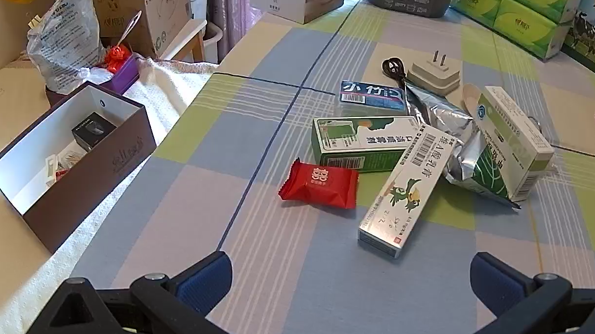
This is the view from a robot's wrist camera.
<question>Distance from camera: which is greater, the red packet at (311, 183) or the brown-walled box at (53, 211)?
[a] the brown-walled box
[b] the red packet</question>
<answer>[a] the brown-walled box</answer>
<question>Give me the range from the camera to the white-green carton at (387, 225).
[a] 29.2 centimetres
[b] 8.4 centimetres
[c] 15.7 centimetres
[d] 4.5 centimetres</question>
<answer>[a] 29.2 centimetres</answer>
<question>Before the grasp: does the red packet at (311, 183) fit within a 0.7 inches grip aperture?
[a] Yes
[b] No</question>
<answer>[b] No</answer>
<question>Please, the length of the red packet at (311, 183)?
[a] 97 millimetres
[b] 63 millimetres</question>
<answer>[b] 63 millimetres</answer>
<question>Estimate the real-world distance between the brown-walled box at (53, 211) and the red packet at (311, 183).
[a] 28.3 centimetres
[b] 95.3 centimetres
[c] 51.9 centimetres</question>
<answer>[c] 51.9 centimetres</answer>
